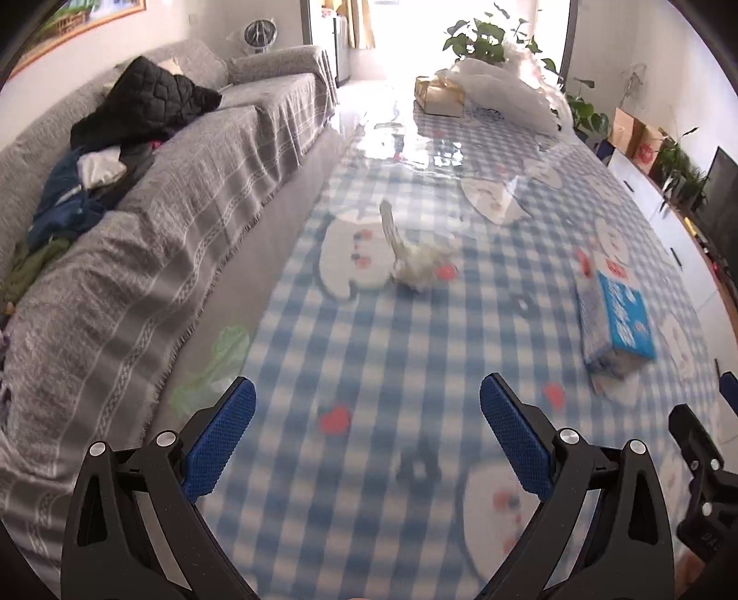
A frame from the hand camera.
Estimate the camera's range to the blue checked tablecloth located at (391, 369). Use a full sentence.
The camera depth at the blue checked tablecloth located at (391, 369) is 198 mm.

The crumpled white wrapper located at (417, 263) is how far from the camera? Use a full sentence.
The crumpled white wrapper located at (417, 263) lies at roughly 221 mm from the camera.

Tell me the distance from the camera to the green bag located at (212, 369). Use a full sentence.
From the lens, the green bag located at (212, 369) is about 490 mm away.

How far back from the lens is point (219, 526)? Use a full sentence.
The depth of point (219, 526) is 127 mm.

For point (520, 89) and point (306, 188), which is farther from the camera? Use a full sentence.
Between point (520, 89) and point (306, 188), the object deeper in the scene is point (306, 188).

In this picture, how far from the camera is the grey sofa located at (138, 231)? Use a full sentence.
The picture puts the grey sofa located at (138, 231) at a depth of 479 mm.

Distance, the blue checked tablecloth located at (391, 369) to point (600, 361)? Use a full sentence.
The real-world distance between the blue checked tablecloth located at (391, 369) and point (600, 361) is approximately 181 mm.

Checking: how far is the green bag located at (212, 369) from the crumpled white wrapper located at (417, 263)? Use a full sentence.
The distance separating the green bag located at (212, 369) and the crumpled white wrapper located at (417, 263) is roughly 465 mm.

